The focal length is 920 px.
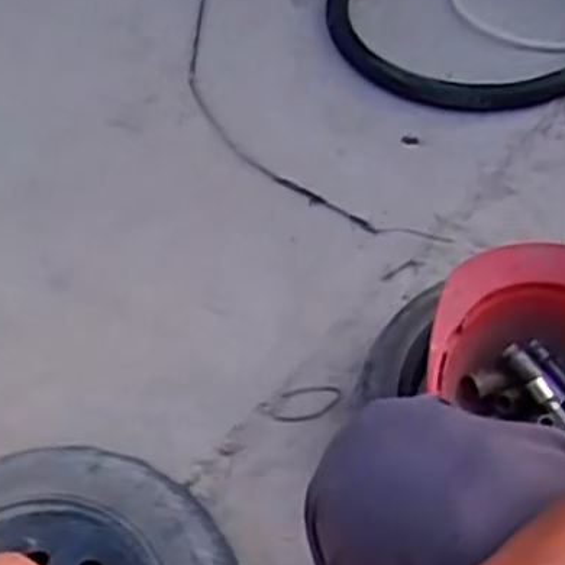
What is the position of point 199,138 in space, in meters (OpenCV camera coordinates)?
(-0.114, -0.199, 1.282)

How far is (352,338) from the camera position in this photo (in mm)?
1086

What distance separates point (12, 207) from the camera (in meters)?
1.364

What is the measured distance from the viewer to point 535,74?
1.249 meters

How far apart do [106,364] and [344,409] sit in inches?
11.12

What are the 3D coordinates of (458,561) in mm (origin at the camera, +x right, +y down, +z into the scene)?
(78, 124, 403)

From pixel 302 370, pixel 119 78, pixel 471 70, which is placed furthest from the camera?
pixel 119 78

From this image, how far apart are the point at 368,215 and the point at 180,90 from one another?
36.6cm

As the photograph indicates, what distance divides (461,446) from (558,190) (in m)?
0.836

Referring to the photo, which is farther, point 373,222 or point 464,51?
point 464,51

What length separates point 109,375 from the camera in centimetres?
107.3

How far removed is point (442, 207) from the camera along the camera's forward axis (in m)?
1.158

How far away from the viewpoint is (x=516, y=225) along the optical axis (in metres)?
1.181

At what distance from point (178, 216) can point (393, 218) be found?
0.287 metres

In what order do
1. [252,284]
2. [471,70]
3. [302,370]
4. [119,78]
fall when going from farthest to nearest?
[119,78] > [471,70] > [252,284] > [302,370]

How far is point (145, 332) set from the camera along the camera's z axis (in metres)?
1.103

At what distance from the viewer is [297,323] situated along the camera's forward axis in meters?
1.092

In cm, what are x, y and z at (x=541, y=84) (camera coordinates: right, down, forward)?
(35.2, -27.0, 123.9)

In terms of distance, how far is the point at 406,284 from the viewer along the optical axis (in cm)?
109.3

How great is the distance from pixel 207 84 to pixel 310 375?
50.1 centimetres

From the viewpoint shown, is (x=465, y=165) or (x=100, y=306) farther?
(x=465, y=165)

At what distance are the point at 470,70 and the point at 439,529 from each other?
965 mm

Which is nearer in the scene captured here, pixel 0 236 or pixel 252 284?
pixel 252 284
